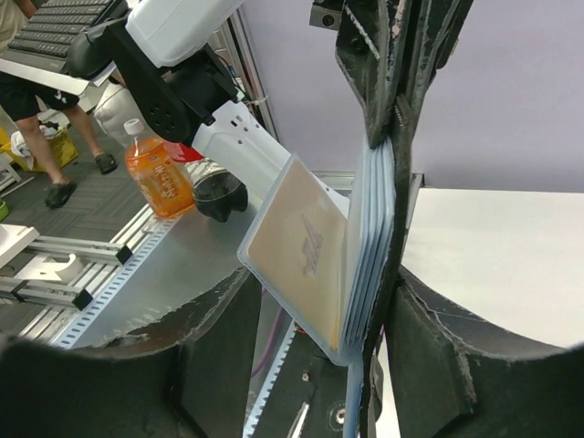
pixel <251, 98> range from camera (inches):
29
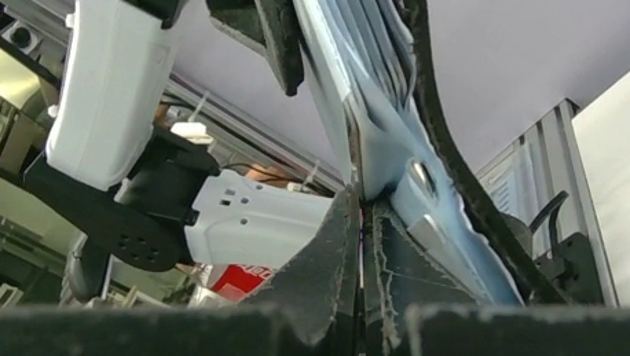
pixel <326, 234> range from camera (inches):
4
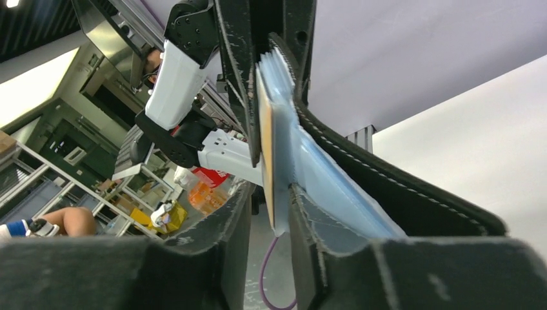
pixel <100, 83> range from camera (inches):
176
